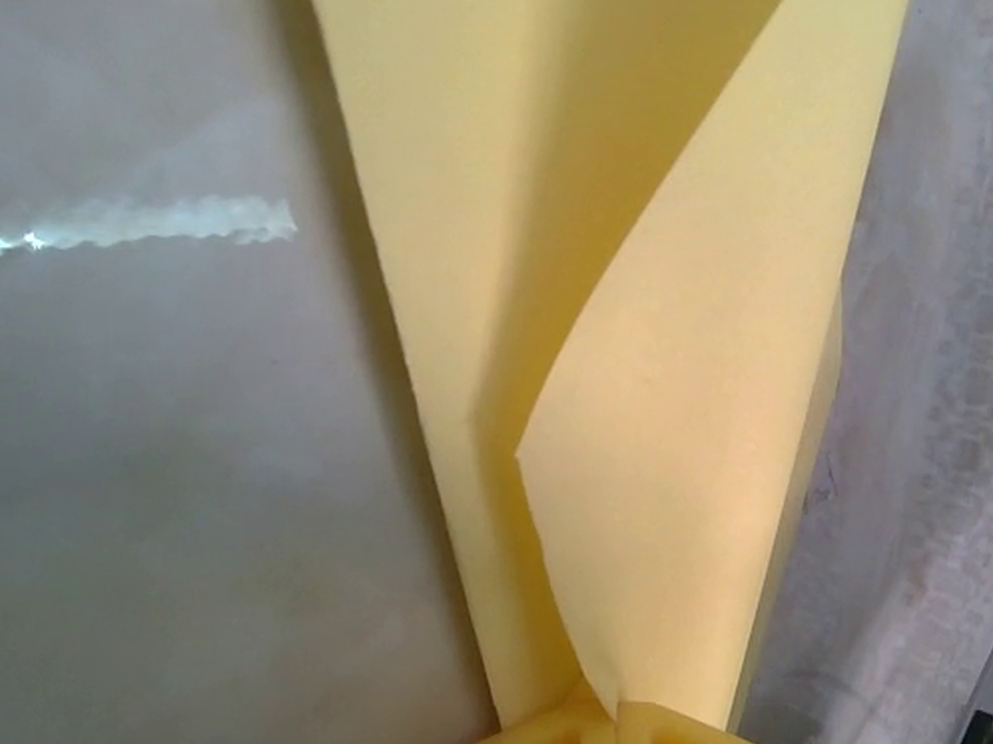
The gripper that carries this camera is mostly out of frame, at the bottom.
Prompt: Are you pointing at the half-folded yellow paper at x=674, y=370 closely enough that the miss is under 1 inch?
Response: No

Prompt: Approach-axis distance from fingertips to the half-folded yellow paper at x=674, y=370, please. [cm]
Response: 1.5 centimeters

